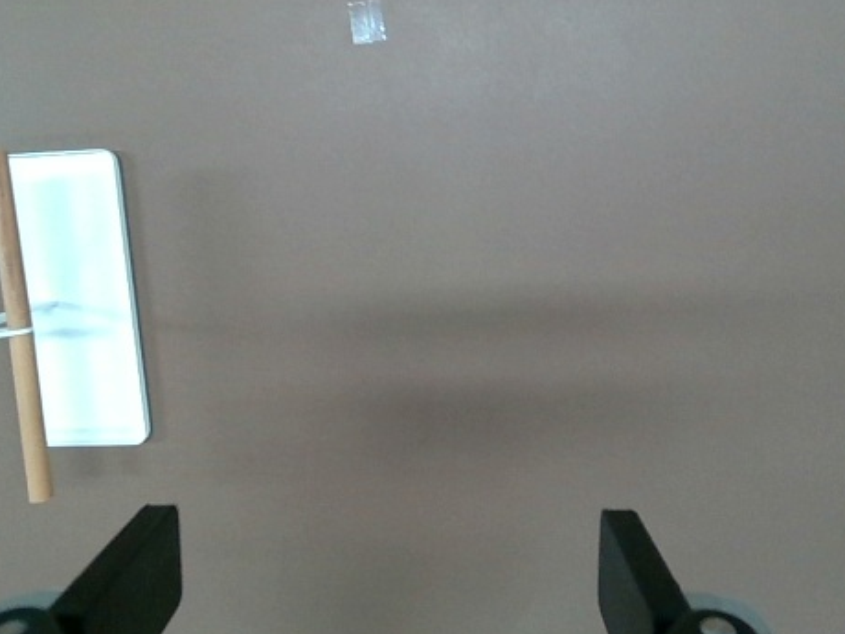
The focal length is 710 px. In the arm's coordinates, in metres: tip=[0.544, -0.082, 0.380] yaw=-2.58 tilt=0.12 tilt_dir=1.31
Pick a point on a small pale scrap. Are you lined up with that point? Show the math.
Small pale scrap: pixel (368, 26)
Going straight down, the gripper lands at: (469, 248)
Offset right in the picture ≈ -0.074 m
Offset up in the picture ≈ 0.166 m
Picture right, in the arm's axes = (cos(yaw), sin(yaw)) = (cos(-2.58), sin(-2.58)) = (-0.846, -0.533)
Picture up, in the arm's axes = (-sin(yaw), cos(yaw)) = (0.533, -0.846)
Move = offset right * picture right + offset up * picture up = -0.074 * (-0.846, -0.533) + 0.166 * (0.533, -0.846) = (0.151, -0.101) m
Goal = tip + move = (0.544, -0.082) + (0.151, -0.101) = (0.695, -0.183) m
Length of the move = sqrt(0.151^2 + (-0.101)^2) = 0.182 m
Lined up (within 0.02 m)? 0.182 >= 0.02, so no
